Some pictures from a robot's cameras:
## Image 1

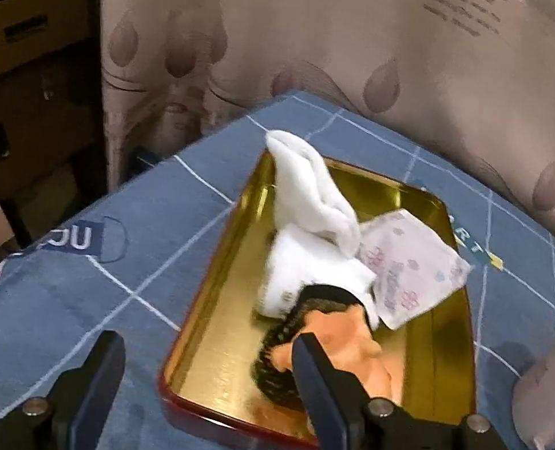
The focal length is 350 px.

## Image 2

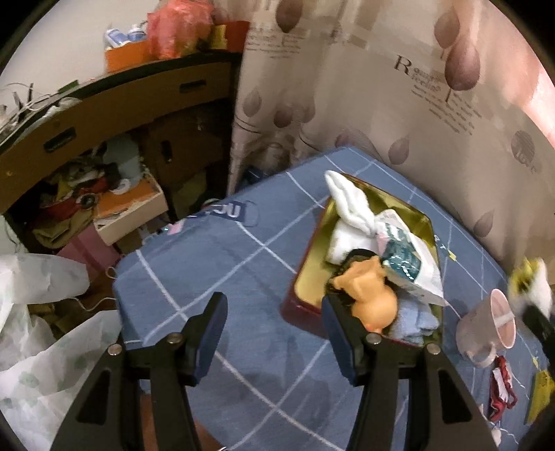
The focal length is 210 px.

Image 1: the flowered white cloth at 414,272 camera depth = 230 millimetres
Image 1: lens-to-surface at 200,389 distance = 186 millimetres
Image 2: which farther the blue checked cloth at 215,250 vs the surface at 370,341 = the blue checked cloth at 215,250
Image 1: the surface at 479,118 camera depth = 408 millimetres
